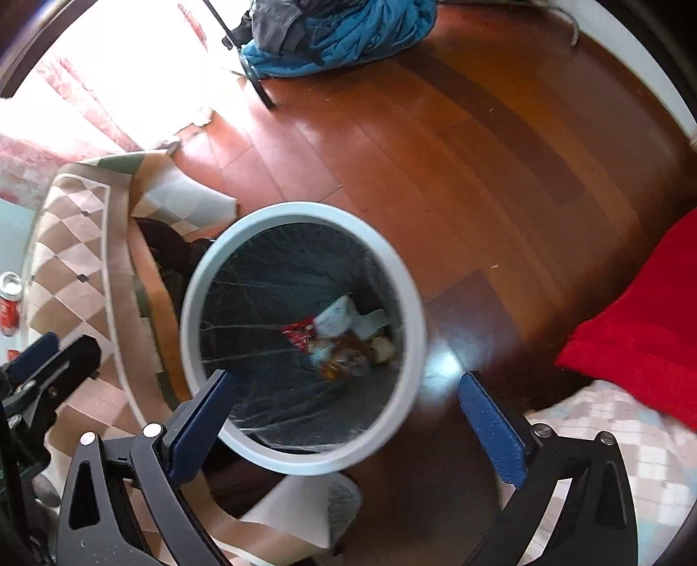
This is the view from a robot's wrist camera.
From the lens, pixel (143,353) is about 10 in away.
Along the camera's viewing axis, pixel (238,410) is 10 in out.
Along the camera's viewing axis, pixel (313,183) is 22 in out.
The picture puts pixel (357,264) at a depth of 12 in.
Looking at pixel (498,105) and pixel (343,442), what sits nearer the lens is pixel (343,442).
Pixel (423,409) is at a depth of 17 in.
